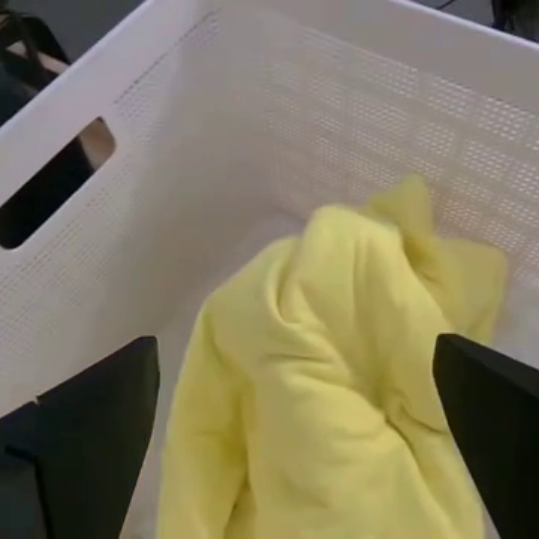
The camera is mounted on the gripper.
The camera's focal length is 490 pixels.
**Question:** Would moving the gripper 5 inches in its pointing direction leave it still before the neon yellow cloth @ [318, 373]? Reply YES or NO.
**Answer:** NO

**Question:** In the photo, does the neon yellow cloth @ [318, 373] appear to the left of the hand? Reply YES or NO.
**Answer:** NO

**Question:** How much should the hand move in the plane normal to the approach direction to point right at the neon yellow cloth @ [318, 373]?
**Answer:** 0.6 inches to the right; 2.4 inches down

